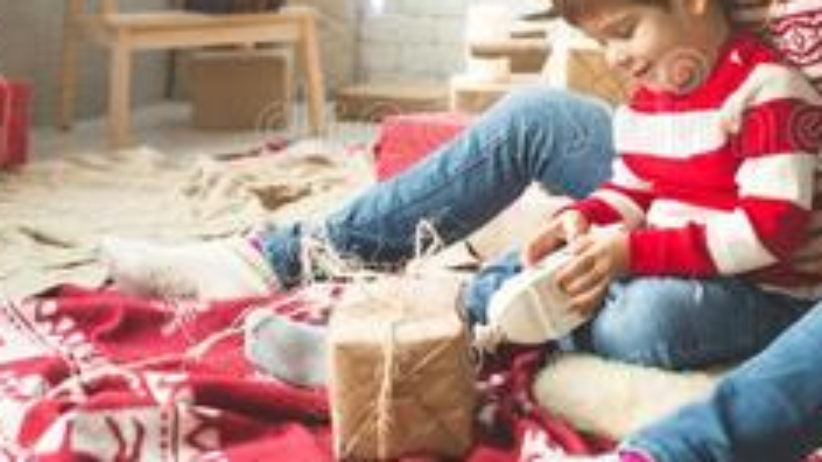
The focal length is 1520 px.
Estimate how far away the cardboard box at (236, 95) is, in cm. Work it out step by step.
Opposite edges: (179, 81), (293, 81)
Actual size ≈ 27.6 cm
Size in the image = 293 - 179 = 114 px
Distance from the camera = focal length · actual size / size in the image = 1520 · 27.6 / 114 = 368.0 cm
